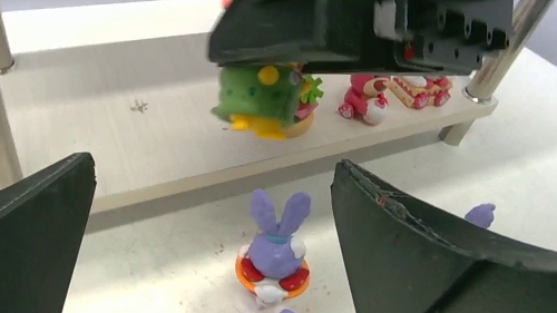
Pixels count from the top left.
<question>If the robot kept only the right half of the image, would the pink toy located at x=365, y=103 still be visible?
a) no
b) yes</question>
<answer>b)</answer>
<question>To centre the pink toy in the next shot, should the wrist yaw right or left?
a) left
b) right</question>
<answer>b)</answer>
